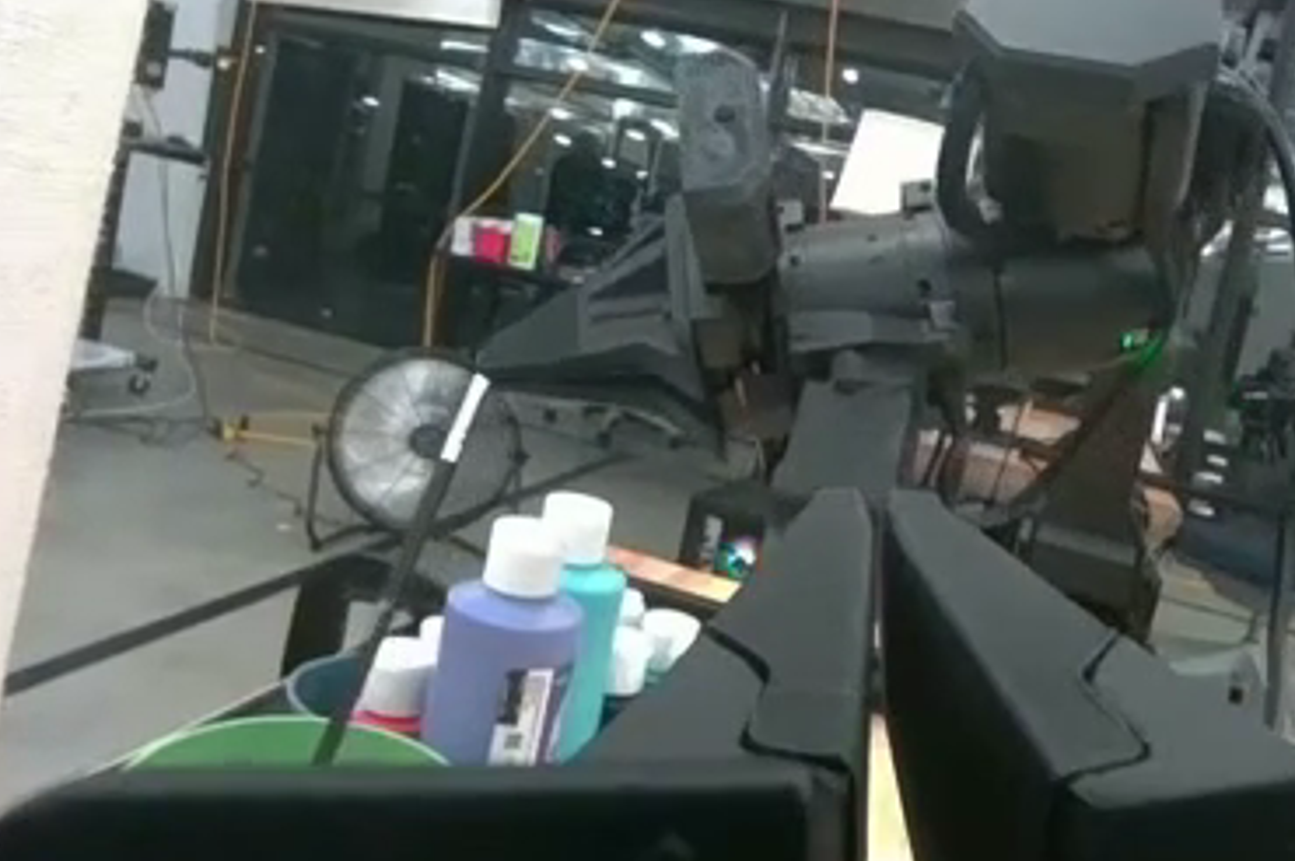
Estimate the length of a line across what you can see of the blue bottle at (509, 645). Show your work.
Physical size ≈ 4.6 cm
Edge pixels: (447, 632), (574, 659)
Apparent size = √((574 - 447)² + (659 - 632)²) = 130 px
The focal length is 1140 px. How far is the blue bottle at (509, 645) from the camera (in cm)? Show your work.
Distance from the camera = focal length × physical size / apparent size = 1140 × 4.6 / 130 = 40.3 cm
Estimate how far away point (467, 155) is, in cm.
460.2
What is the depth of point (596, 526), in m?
0.466
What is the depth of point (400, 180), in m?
4.652
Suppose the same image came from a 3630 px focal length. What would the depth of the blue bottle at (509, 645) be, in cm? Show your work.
Distance from the camera = focal length × physical size / apparent size = 3630 × 4.6 / 130 = 128.4 cm
